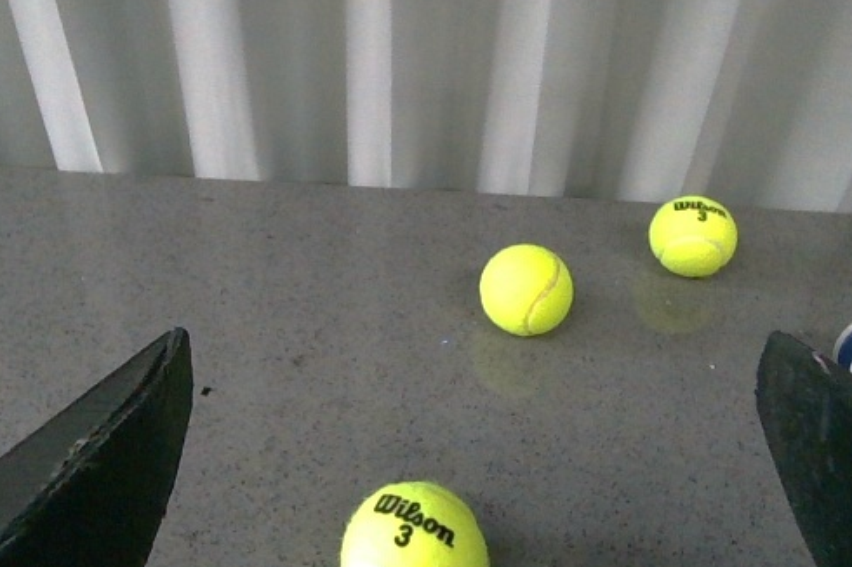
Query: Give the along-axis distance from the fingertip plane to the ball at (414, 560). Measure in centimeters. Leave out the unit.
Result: 10.5
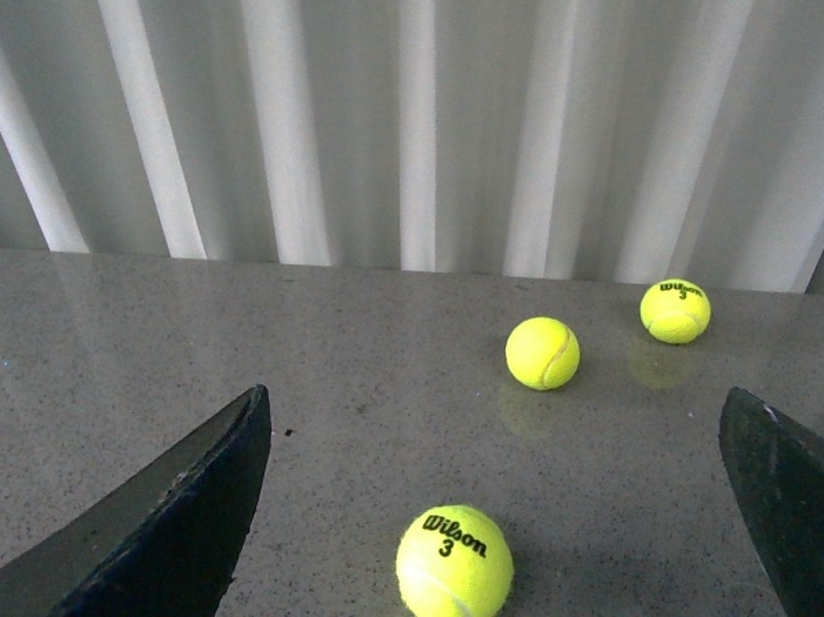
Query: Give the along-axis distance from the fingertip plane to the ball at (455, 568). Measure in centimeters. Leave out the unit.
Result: 10.6
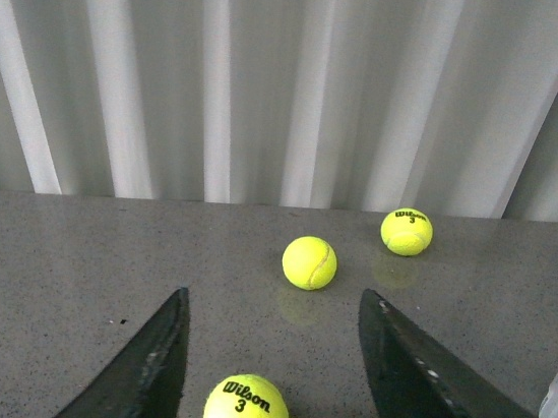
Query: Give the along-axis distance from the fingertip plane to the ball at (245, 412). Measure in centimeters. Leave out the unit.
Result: 11.3
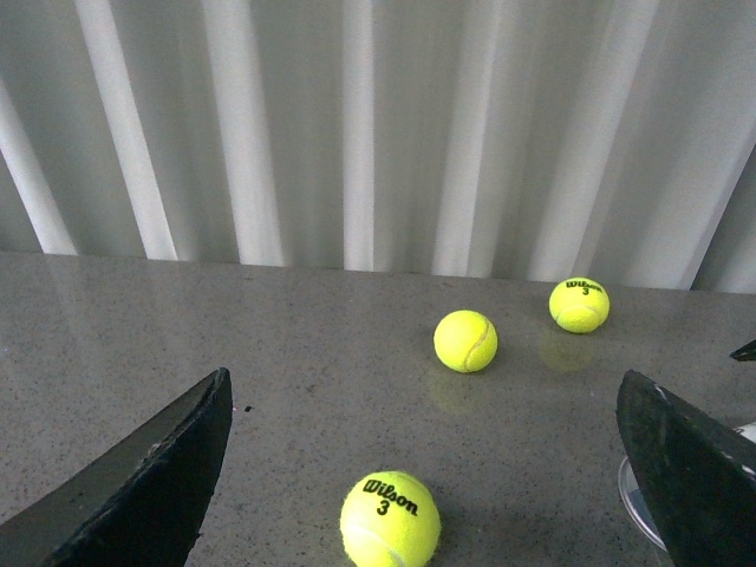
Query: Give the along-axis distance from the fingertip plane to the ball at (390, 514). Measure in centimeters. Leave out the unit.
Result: 11.2
